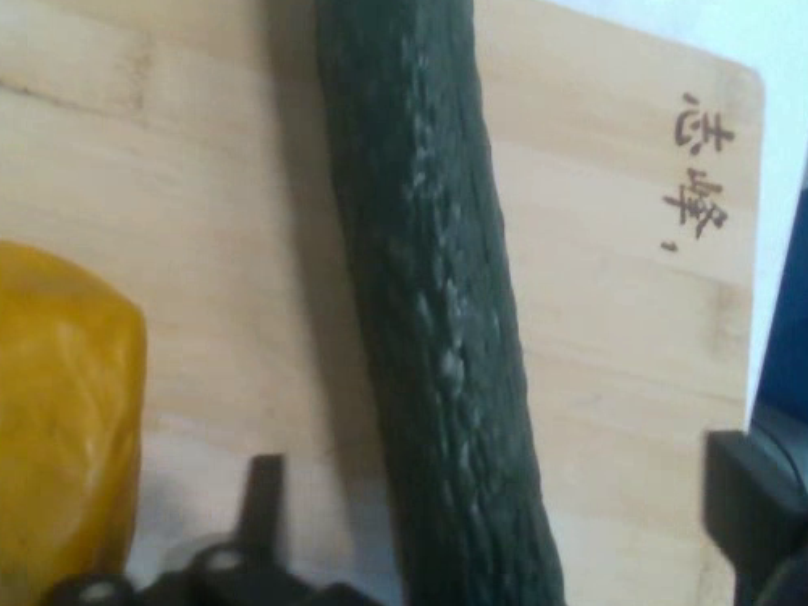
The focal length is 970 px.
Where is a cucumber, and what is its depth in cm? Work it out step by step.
Position in the image: (411, 157)
Opposite edges: (356, 291), (507, 267)
Apparent span = sqrt((507 - 356)**2 + (291 - 267)**2) = 153 px
Actual span ~ 3.4 cm
Distance = focal length * actual span / apparent span = 970 * 3.4 / 153 = 21.6 cm
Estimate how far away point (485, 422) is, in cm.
20.2
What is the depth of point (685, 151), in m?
0.28
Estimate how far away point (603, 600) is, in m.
0.25
